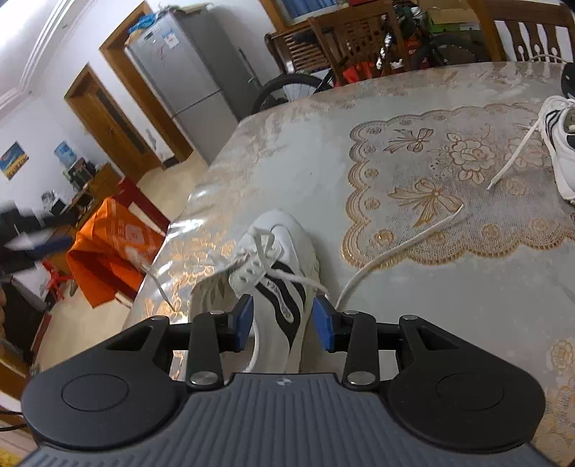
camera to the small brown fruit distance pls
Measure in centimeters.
Not visible
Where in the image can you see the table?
(306, 162)
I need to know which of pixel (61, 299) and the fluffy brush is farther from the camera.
Not in the image
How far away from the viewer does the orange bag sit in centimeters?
About 73 cm
